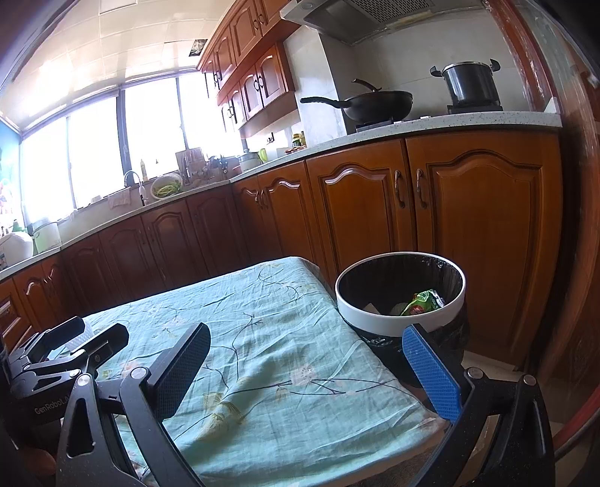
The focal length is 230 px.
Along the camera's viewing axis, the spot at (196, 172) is 1.72m out.
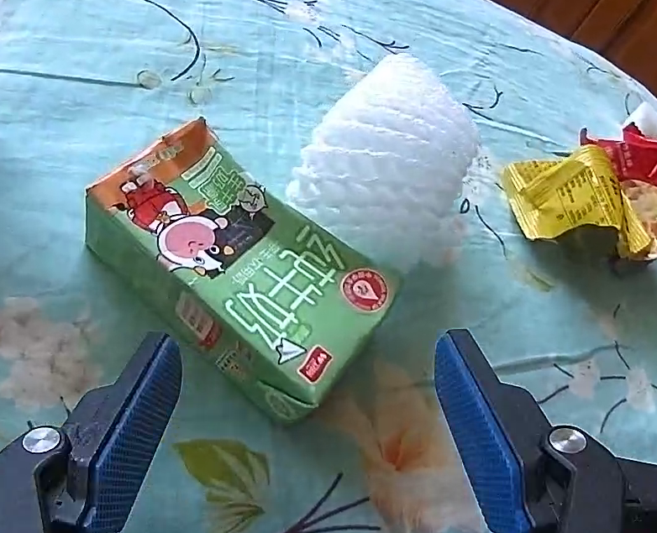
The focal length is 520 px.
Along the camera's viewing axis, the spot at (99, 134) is 0.17m out.
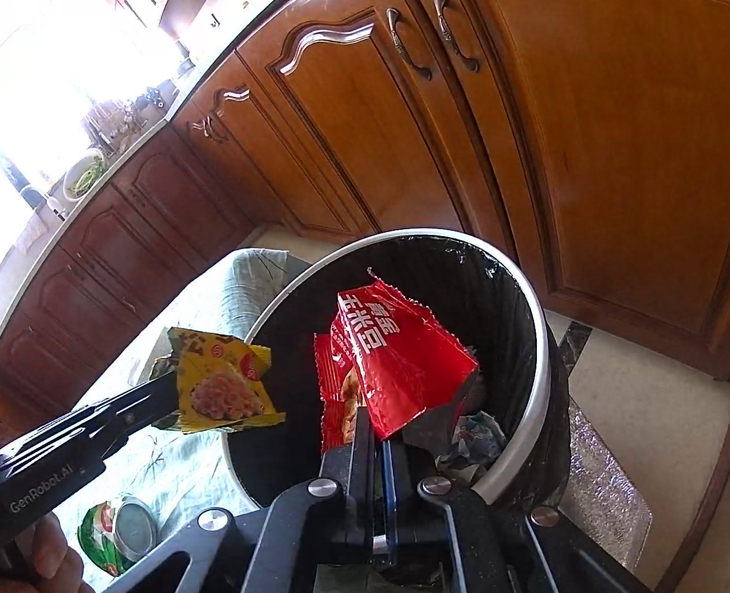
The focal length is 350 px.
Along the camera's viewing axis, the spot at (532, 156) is 0.41m out.
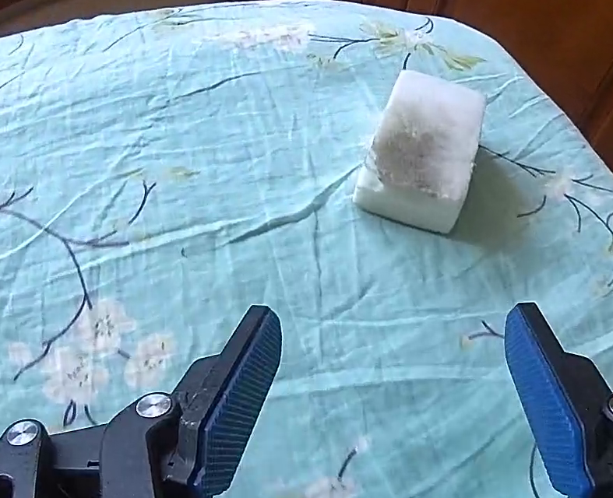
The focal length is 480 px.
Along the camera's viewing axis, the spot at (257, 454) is 0.16m out.
